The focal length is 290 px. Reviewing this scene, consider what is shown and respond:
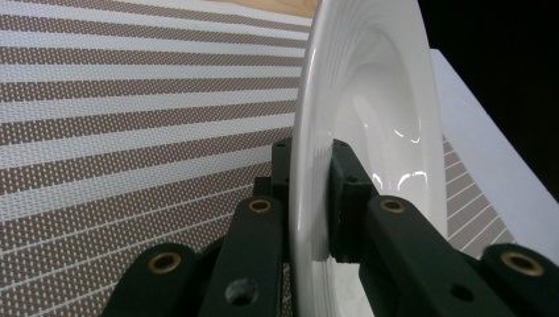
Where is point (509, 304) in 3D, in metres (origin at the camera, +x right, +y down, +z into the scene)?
(0.043, 0.027, 0.053)

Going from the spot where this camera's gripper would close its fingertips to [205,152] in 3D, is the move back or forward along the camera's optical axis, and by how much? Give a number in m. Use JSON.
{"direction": "forward", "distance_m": 0.055}

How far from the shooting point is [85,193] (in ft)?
0.420

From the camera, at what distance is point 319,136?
0.083m

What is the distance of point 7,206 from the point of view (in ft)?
0.371

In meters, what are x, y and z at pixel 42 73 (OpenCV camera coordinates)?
(-0.121, -0.044, 0.145)

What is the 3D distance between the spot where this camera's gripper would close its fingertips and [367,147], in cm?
7.6

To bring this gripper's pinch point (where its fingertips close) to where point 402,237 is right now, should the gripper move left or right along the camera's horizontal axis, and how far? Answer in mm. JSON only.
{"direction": "right", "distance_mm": 18}

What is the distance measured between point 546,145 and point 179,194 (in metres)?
0.960

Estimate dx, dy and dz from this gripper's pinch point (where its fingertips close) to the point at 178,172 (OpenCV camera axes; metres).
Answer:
(-0.064, 0.005, 0.042)

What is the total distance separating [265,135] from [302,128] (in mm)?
121

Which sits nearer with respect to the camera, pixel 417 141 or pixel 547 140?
pixel 417 141

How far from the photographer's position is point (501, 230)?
11.01 inches

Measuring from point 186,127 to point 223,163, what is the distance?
1.20 inches

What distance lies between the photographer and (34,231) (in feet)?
0.372

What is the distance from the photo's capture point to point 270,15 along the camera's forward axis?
27.5 centimetres

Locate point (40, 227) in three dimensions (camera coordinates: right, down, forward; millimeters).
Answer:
(-97, 28, 115)

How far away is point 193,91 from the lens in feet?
0.605

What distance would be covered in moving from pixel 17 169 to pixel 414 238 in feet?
0.502

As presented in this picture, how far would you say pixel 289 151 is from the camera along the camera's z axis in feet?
0.348

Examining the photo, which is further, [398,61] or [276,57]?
[276,57]

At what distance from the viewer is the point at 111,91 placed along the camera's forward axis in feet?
0.519

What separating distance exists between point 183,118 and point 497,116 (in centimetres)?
96.1

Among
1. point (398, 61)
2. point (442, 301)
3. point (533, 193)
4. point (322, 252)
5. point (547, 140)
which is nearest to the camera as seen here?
point (442, 301)

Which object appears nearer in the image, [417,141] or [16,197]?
[16,197]

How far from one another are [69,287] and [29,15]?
149 mm

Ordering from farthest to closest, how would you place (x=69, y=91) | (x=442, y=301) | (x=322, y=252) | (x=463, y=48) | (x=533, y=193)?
(x=463, y=48) > (x=533, y=193) > (x=69, y=91) > (x=322, y=252) > (x=442, y=301)
